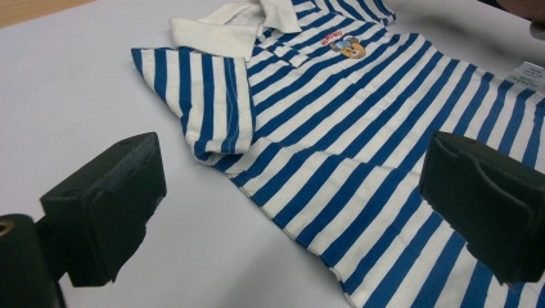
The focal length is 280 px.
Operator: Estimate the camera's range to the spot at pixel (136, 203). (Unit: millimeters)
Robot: 75 millimeters
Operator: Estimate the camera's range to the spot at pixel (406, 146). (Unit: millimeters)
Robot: 223 millimeters
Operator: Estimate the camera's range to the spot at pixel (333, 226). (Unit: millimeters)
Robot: 164 millimeters
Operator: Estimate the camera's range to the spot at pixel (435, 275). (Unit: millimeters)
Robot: 163 millimeters
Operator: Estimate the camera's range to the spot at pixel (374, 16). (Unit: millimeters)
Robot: 345 millimeters
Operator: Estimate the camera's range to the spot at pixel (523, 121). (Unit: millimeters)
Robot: 266 millimeters
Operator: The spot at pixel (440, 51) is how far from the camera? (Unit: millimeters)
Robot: 316 millimeters
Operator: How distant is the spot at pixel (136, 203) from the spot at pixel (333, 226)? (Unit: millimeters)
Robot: 119 millimeters
